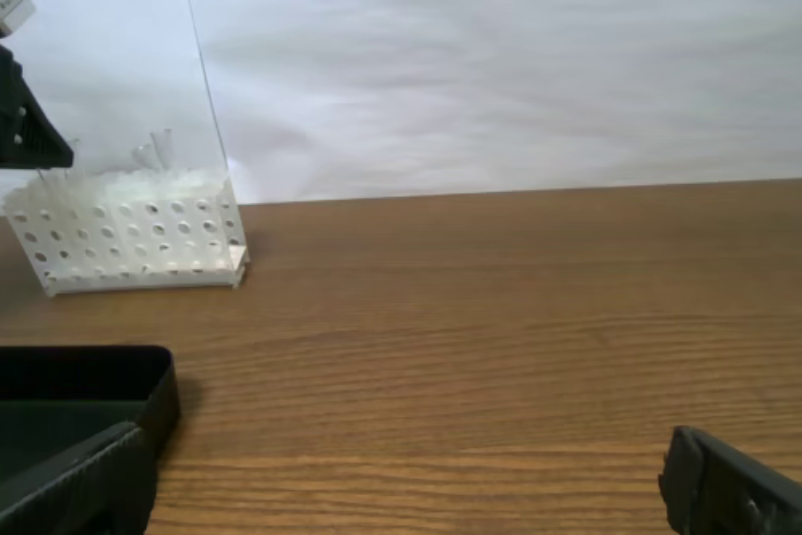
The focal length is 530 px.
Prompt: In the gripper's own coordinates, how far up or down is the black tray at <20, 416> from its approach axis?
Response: The gripper should go 16.2 centimetres down.

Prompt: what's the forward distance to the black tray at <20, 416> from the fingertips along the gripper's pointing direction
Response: 19.0 centimetres or so.

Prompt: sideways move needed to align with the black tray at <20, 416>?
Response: Just about 26.1 centimetres left.

